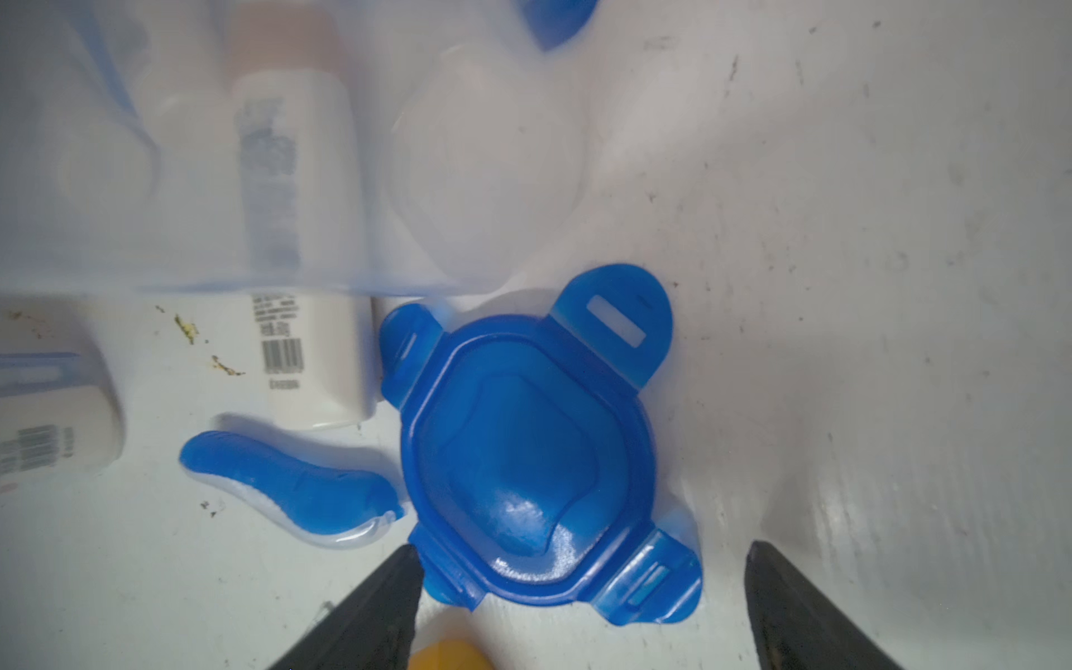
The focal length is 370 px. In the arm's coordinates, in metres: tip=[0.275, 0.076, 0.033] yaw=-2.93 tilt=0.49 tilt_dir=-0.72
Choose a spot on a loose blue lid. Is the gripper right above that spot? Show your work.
Loose blue lid: pixel (522, 453)
Spot straight below the gripper: (583, 533)
Gap right in the image ≈ -0.018 m
Gap up in the image ≈ 0.020 m
Image right, in the arm's axes = (cos(yaw), sin(yaw)) = (cos(-2.93), sin(-2.93)) = (-0.978, -0.210)
Image up, in the arm's axes = (-sin(yaw), cos(yaw)) = (0.210, -0.978)
Move = gap right × image right + gap up × image up = -0.018 × (-0.978, -0.210) + 0.020 × (0.210, -0.978) = (0.022, -0.016) m
Goal = tip + move = (0.275, 0.076) + (0.022, -0.016) = (0.297, 0.060) m
Distance to move = √(0.022² + (-0.016)²) = 0.027 m
Lined up (within 0.02 m)? 0.027 ≥ 0.02, so no
